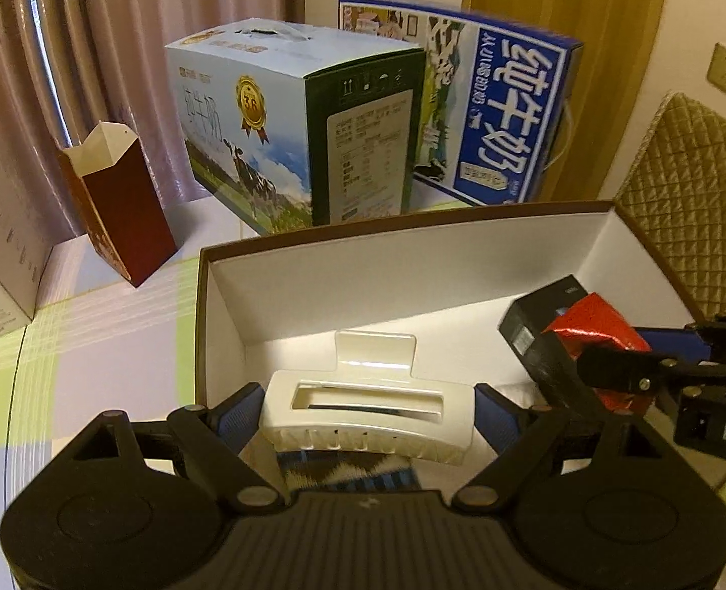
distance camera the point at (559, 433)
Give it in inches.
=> approx. 3.1 inches
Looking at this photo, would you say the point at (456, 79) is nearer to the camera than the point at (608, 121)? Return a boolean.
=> true
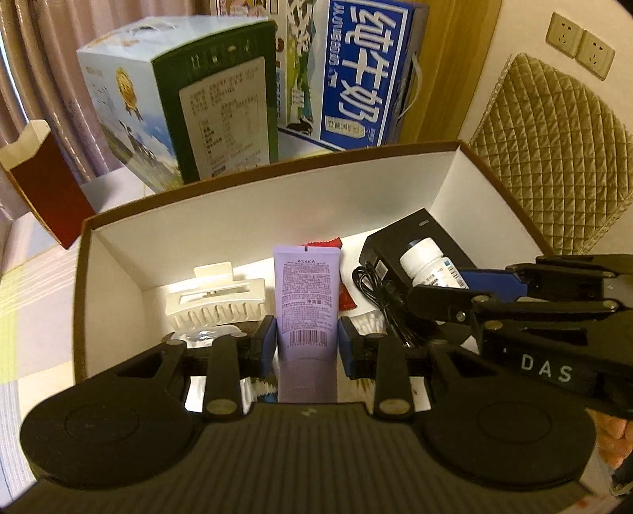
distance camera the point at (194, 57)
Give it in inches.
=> approx. 6.9 inches
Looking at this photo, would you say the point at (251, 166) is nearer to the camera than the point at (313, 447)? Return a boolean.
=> false
